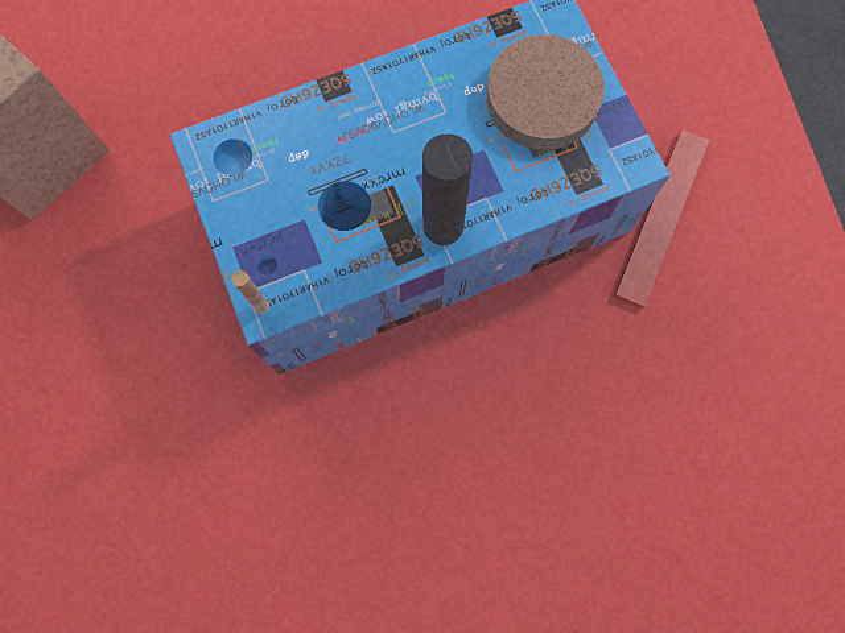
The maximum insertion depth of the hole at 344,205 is 2.9 centimetres.
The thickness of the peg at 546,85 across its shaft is 5.1 centimetres.
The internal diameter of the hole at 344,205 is 2.3 centimetres.
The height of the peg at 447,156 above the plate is 6.6 centimetres.
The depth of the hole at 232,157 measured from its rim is 0.7 centimetres.
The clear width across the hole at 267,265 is 0.8 centimetres.
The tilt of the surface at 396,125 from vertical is 90°.
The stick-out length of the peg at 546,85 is 1.1 centimetres.
